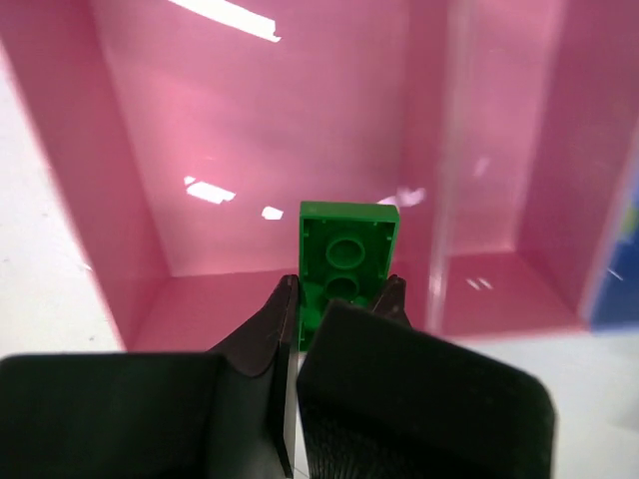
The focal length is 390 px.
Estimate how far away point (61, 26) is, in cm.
15.2
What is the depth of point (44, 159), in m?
0.140
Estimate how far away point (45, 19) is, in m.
0.143
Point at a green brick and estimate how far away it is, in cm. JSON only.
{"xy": [346, 239], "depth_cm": 12.5}
